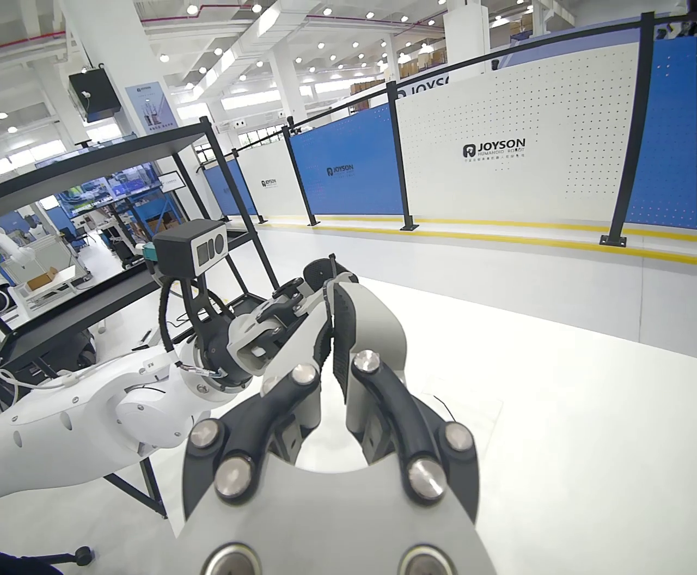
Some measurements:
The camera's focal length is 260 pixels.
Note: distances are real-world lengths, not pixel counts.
> The spot at (x=440, y=207) from the spot at (x=620, y=129), distance? Roughly is fine.
approx. 4 ft
> Given the spot at (x=440, y=207) and the spot at (x=77, y=507), return the one farther from the camera.
the spot at (x=440, y=207)
> Compared to the spot at (x=620, y=129), how much farther from the lens is the spot at (x=349, y=129)? Roughly is fine.
approx. 4 ft
> Of the spot at (x=433, y=337) and the spot at (x=215, y=72), is the latter farther from the camera? Reply YES or NO.
YES
> How far back from the lens is the spot at (x=161, y=81)? Roughly is fine.
approx. 10 ft
> Can you estimate how far the spot at (x=77, y=507) is from the spot at (x=215, y=72)? Roughly is fine.
approx. 19 ft
